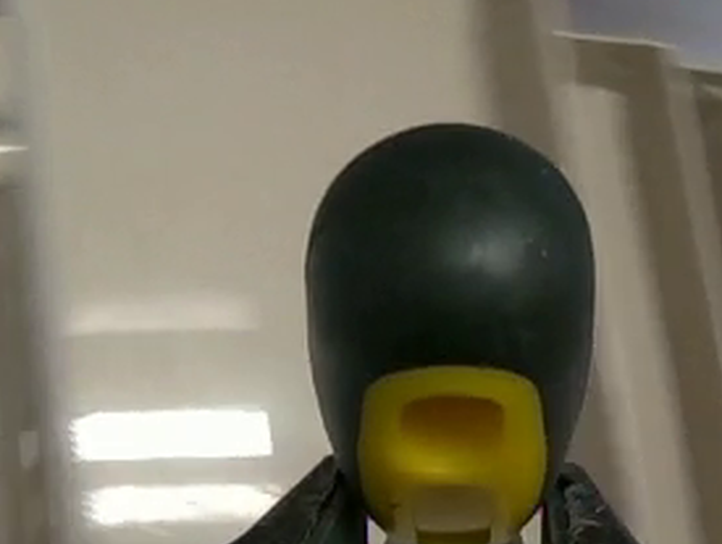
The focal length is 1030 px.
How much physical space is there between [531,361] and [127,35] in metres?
0.24

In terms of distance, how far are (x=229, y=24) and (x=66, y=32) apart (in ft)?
0.17

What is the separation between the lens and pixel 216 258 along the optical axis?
1.026 ft

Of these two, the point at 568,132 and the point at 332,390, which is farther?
the point at 568,132

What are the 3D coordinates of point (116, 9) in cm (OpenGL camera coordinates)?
(-7.0, 7.6, -32.1)

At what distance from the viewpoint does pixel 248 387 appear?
0.30 m

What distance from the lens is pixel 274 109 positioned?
13.24 inches

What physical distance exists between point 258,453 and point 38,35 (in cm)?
13.1

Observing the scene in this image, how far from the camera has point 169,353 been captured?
0.30 m

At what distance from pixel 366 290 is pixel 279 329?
20.3 centimetres

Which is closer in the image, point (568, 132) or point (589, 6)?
point (568, 132)

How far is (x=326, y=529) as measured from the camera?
0.371ft

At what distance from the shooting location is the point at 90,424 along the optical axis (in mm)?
281

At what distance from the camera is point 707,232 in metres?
0.45

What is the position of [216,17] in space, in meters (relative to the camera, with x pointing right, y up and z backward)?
(-0.043, 0.078, -0.337)

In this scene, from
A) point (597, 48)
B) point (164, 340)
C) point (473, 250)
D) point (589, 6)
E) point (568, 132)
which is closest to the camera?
point (473, 250)

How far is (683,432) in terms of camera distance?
0.45m

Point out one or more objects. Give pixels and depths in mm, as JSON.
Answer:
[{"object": "handle", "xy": [447, 319], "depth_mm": 111}]
